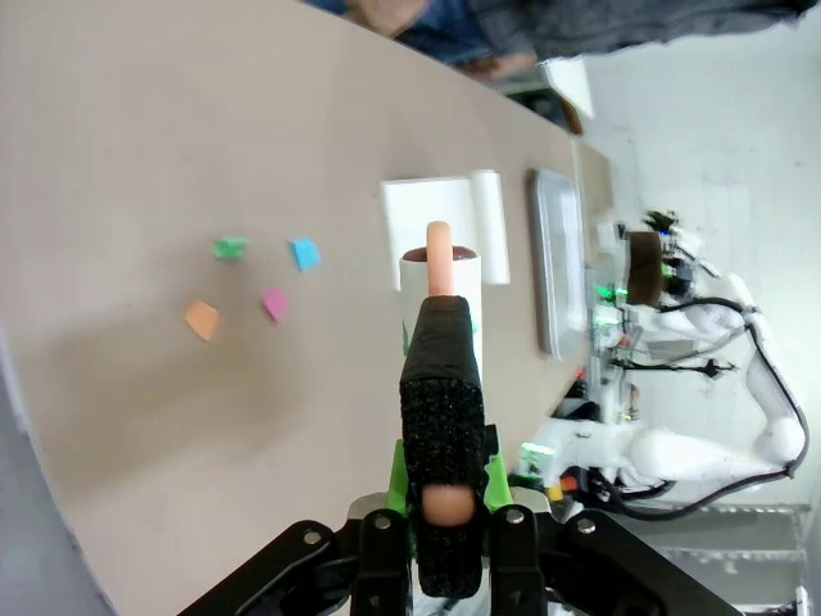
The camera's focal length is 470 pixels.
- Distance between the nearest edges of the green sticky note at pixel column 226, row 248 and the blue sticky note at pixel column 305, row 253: 44 mm
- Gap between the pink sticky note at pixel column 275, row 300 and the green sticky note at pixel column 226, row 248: 33 mm
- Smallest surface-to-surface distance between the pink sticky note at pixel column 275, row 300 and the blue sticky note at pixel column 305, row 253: 26 mm
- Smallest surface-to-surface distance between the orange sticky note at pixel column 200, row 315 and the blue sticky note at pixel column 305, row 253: 79 mm
